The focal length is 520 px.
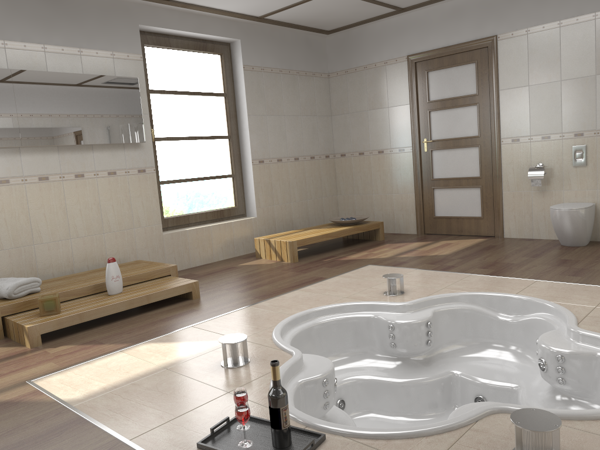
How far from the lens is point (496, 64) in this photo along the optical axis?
5.43 metres

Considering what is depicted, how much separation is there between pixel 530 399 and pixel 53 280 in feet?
11.6

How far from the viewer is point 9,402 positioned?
2.43 m

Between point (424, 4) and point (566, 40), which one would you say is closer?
point (566, 40)

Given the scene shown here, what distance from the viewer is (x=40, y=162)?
14.1 ft

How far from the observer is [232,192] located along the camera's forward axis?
604cm

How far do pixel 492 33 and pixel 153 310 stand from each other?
4359mm

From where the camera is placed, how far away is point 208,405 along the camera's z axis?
2.23 metres

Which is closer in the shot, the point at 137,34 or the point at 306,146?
the point at 137,34

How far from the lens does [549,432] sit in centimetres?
158

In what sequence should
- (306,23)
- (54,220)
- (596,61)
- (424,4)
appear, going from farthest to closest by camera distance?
(306,23)
(424,4)
(596,61)
(54,220)

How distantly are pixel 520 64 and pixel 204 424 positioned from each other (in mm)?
4806

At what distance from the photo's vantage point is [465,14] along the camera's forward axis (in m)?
5.59

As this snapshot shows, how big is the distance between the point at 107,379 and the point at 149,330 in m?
0.78

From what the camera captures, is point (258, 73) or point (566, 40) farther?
point (258, 73)

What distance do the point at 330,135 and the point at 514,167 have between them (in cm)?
248

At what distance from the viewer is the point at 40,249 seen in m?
4.32

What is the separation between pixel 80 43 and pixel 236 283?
249 cm

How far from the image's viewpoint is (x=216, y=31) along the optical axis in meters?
5.58

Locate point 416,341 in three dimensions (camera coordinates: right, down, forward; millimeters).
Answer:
(742, 742, 3296)

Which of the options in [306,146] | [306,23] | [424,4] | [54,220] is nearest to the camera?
[54,220]

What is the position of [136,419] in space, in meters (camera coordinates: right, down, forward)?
(-0.68, 0.81, 2.15)

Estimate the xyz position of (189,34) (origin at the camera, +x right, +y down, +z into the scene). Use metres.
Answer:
(-1.15, -1.99, 5.42)
